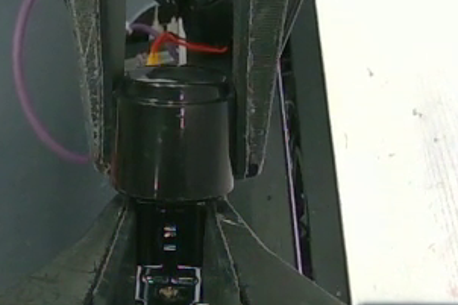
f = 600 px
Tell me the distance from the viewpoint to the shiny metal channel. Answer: ~12.8 centimeters
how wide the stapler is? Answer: ~2.4 centimeters
